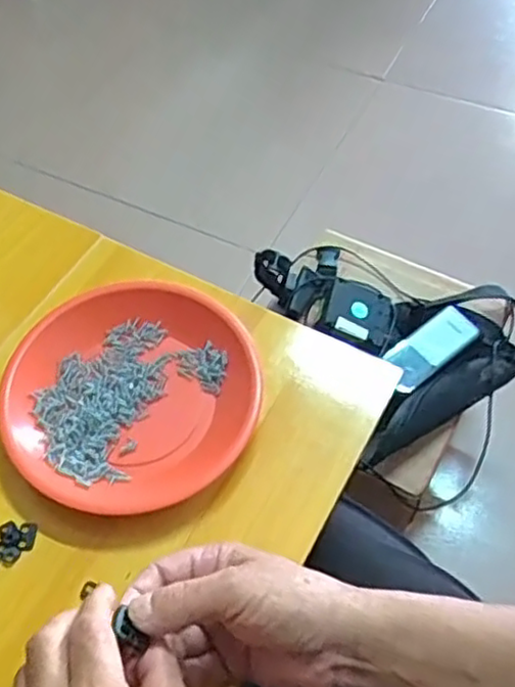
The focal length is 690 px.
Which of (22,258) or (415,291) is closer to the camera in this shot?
(22,258)

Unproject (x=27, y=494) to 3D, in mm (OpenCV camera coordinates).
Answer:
(-167, 109, 494)

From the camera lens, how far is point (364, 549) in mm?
549

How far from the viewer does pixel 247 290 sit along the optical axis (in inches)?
36.62

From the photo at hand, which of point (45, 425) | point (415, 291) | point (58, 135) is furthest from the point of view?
point (58, 135)

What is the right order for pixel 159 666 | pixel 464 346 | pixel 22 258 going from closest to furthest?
pixel 159 666 → pixel 22 258 → pixel 464 346

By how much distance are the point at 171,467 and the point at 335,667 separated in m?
0.19

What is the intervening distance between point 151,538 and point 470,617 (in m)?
0.21

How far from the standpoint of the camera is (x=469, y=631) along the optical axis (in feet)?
1.26

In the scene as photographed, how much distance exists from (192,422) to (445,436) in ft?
1.30

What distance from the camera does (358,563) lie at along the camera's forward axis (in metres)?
0.54

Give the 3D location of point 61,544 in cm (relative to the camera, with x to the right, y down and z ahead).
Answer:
(-13.7, 14.0, 48.1)

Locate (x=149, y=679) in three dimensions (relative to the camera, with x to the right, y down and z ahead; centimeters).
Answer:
(-5.7, 17.4, 36.6)

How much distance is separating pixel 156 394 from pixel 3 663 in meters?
0.21

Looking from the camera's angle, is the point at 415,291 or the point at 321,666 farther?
the point at 415,291

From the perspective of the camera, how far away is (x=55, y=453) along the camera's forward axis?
1.646ft

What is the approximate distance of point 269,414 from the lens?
0.54m

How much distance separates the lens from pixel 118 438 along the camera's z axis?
51.6 centimetres

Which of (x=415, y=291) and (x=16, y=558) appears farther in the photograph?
(x=415, y=291)

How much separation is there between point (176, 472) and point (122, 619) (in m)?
0.14

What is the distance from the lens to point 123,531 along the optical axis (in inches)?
19.21

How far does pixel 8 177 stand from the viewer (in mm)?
1523

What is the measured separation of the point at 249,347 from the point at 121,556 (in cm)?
18.3
